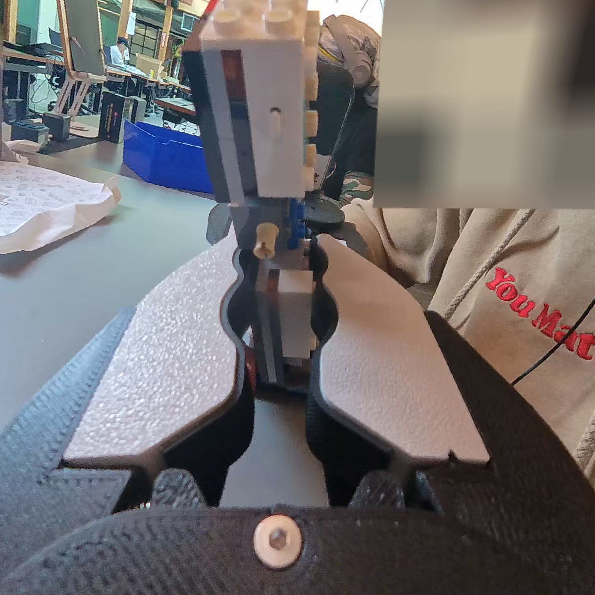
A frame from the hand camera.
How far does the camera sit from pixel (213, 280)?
10 cm
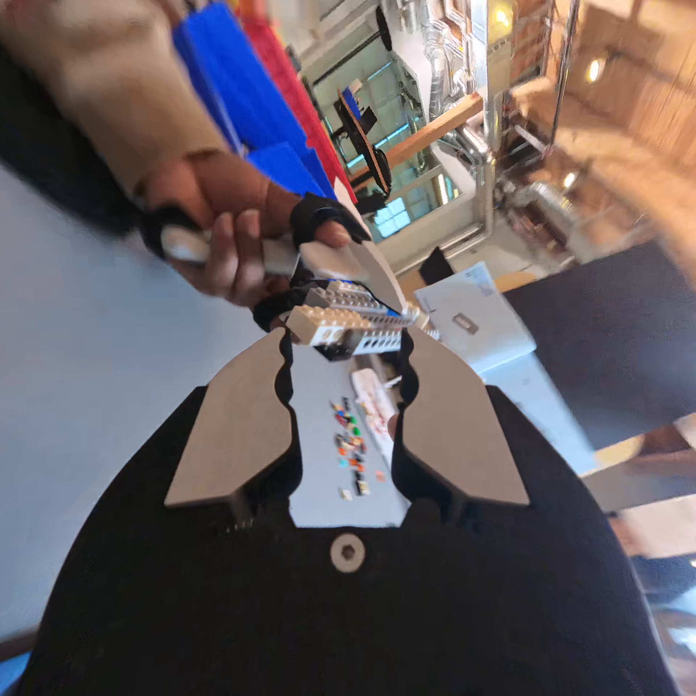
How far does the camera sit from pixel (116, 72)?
17 cm
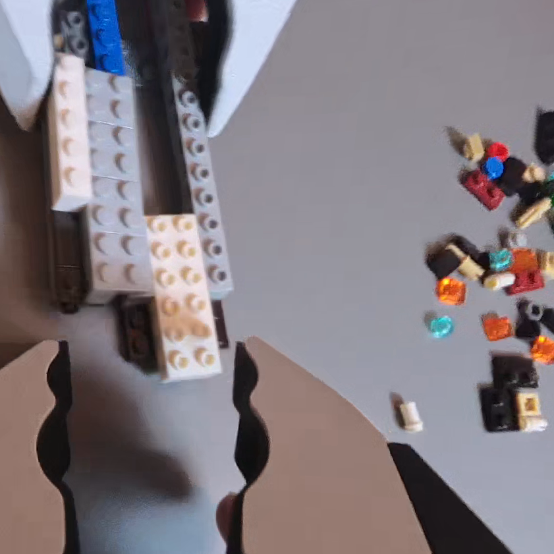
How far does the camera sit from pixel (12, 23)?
13 cm
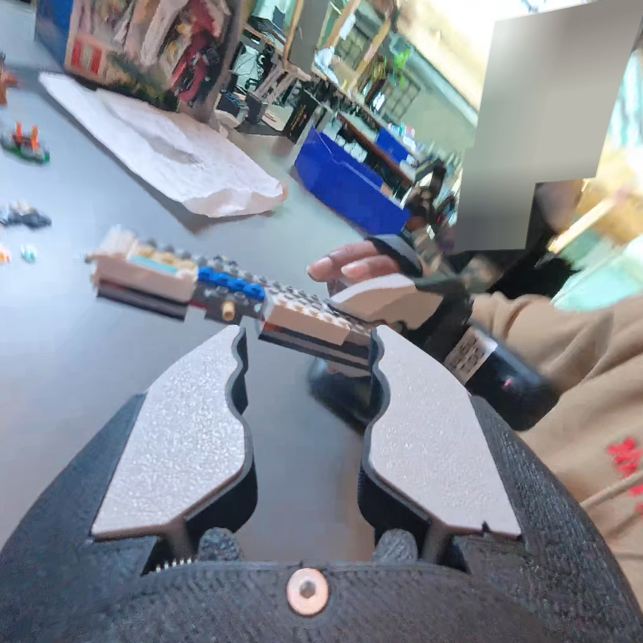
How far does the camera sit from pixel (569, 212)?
112 cm
